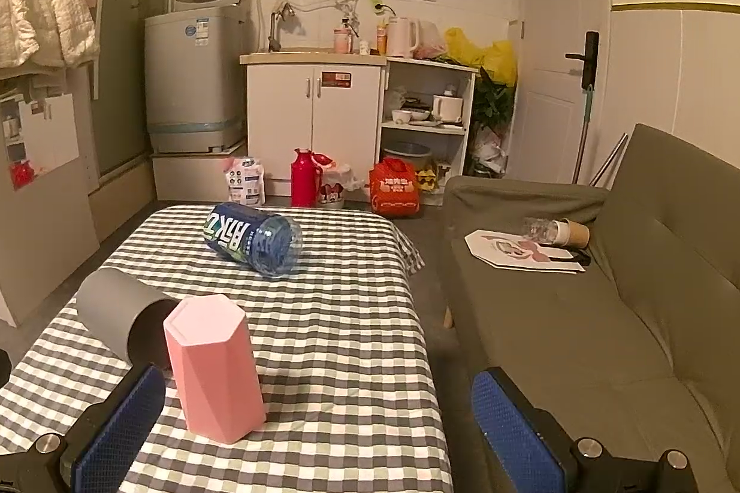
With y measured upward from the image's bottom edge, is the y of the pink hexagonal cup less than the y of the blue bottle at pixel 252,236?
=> yes
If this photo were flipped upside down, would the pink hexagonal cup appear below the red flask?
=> no
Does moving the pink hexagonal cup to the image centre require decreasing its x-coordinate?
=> no
